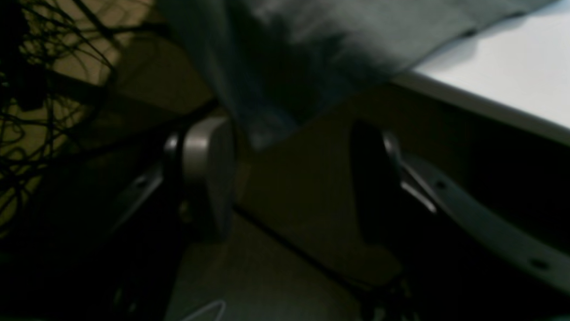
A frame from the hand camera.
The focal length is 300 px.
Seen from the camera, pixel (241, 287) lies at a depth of 655 millimeters.
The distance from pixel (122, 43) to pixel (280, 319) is 926 millimeters.
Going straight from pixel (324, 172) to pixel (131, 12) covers 832 millimeters.
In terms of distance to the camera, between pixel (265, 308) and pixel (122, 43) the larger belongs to pixel (122, 43).
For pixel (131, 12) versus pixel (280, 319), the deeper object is pixel (131, 12).
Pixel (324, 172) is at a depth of 810 millimeters.
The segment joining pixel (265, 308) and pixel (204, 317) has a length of 130 millimeters.
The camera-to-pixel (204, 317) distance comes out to 617 millimeters.
